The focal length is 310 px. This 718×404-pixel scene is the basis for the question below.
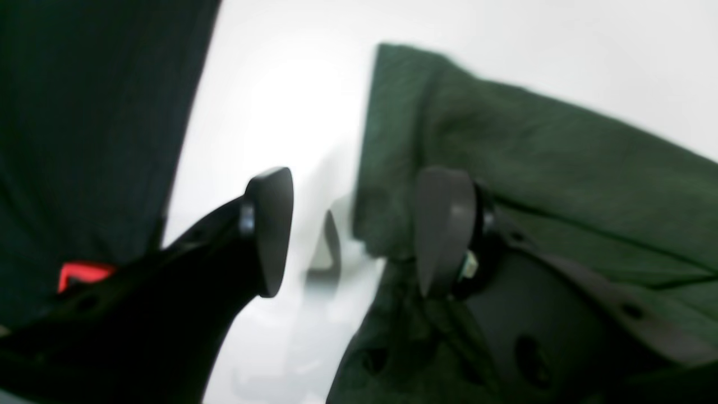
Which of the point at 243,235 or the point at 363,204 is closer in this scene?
the point at 243,235

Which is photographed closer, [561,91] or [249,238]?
[249,238]

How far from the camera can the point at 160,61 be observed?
158 mm

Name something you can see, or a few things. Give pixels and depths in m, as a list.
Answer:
- black cloth (83, 141): 0.161 m
- T-shirt (561, 168): 0.161 m

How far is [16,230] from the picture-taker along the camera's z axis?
0.543ft

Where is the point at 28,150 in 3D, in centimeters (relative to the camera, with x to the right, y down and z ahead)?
(-18.3, -3.0, 16.2)

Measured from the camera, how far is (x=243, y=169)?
0.162m

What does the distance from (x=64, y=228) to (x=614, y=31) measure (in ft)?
1.027

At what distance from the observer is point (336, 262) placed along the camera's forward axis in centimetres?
16.5

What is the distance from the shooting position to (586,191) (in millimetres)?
161

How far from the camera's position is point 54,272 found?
6.52 inches

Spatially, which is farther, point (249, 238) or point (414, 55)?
point (414, 55)

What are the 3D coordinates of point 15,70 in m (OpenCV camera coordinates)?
(-0.187, -0.072, 0.159)

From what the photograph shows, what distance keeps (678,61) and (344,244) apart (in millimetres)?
203

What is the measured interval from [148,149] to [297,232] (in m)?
0.090

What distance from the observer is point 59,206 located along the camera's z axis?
16.3cm

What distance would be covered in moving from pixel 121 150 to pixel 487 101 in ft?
0.636

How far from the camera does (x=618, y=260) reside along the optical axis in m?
0.166
